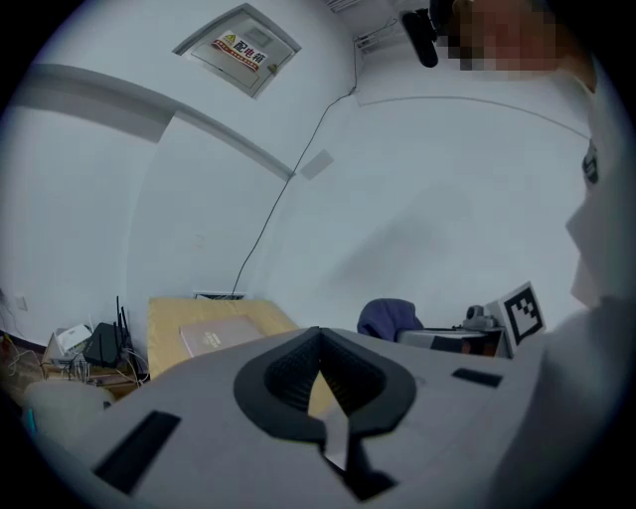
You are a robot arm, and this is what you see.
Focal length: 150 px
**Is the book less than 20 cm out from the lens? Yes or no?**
no

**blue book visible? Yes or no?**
no

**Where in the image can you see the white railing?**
not found

